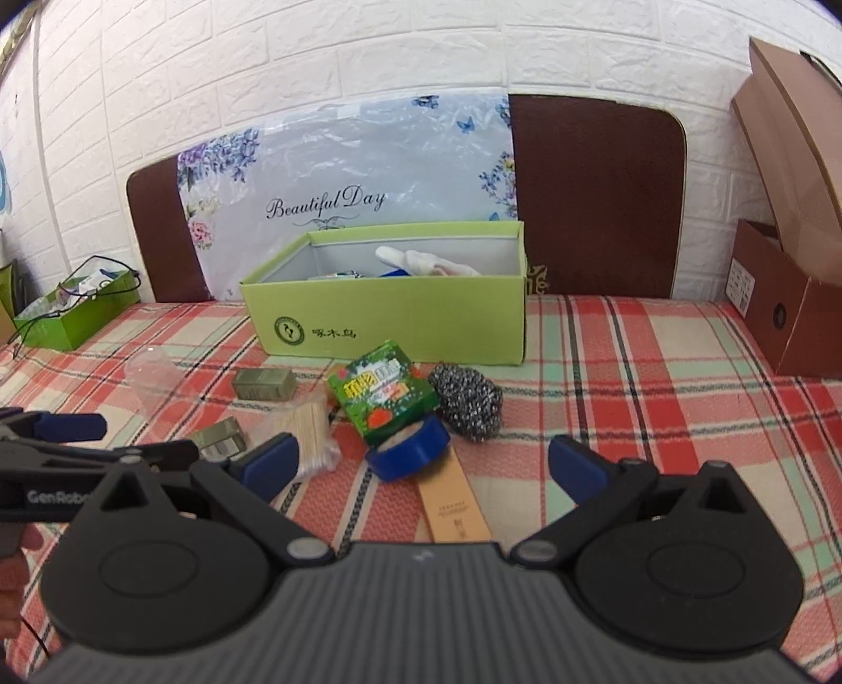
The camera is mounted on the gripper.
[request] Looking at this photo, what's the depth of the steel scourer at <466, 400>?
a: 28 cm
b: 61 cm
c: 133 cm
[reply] a
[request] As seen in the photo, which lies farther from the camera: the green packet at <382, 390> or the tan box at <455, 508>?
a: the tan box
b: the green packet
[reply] b
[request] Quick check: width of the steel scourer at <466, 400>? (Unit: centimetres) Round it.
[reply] 5 cm
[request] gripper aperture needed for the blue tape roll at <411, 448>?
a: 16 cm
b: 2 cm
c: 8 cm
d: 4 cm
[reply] b
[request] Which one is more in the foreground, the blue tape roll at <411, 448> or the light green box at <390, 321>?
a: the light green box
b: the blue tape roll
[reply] b
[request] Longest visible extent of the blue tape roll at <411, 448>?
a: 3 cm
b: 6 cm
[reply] b
